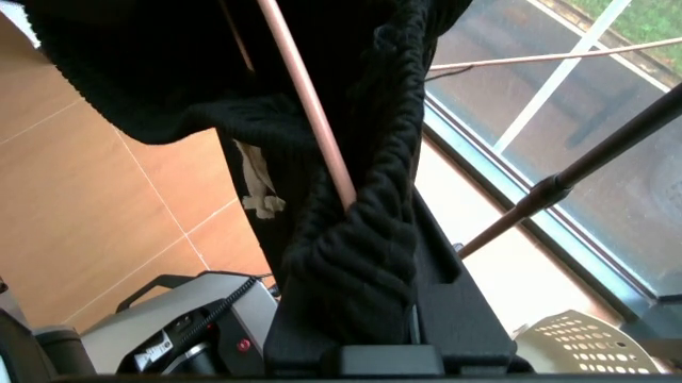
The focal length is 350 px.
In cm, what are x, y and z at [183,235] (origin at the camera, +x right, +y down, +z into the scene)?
(-50.1, 14.7, 114.0)

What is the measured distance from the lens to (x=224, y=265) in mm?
1101

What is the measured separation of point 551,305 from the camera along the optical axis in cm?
106.8

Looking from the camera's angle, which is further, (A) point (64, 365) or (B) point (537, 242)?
(B) point (537, 242)

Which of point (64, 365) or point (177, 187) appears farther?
point (177, 187)

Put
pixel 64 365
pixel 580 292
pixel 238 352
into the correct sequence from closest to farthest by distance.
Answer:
pixel 64 365, pixel 238 352, pixel 580 292

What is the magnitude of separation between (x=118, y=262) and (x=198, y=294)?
18.06 inches

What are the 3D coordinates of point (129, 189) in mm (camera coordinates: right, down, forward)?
(-721, -5, 1207)

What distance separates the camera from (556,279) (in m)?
1.095

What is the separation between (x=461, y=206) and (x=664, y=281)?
60.3 cm

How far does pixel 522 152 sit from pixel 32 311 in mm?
1657

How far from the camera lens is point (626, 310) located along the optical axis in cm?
103.1

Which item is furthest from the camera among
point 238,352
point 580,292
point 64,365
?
point 580,292

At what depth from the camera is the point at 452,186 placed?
122.8 centimetres

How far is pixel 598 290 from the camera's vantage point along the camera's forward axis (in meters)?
1.070

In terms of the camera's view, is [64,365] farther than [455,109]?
No

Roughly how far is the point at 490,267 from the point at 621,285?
0.392 m

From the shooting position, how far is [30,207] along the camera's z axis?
3.895 ft

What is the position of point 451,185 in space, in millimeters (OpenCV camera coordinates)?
(415, -20, 1230)

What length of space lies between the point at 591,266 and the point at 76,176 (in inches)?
69.87

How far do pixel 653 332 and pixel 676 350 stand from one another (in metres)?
0.065

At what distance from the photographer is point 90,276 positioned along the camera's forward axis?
3.604ft

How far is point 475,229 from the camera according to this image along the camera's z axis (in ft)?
3.830
